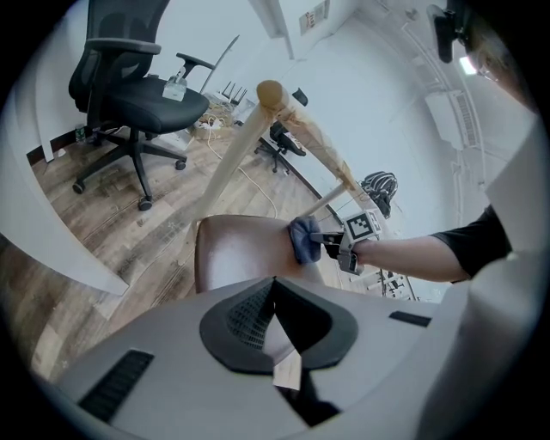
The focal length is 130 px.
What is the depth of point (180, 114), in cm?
34.5
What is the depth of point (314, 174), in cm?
232.8
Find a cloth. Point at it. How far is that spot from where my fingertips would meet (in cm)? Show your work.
Where the fingertips would meet: at (281, 275), depth: about 11.0 cm
Cloth: at (306, 249), depth: about 39.8 cm
Ahead = object depth - fingertip depth = 39.8 - 11.0 = 28.8 cm
Right of the fingertips: about 10.0 cm
Down from the fingertips: about 5.5 cm
Total distance = sqrt(ahead^2 + right^2 + down^2) = sqrt(28.8^2 + 10.0^2 + 5.5^2) = 31.0 cm
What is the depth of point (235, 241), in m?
0.278
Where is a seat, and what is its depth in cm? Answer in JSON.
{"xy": [237, 247], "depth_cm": 27.5}
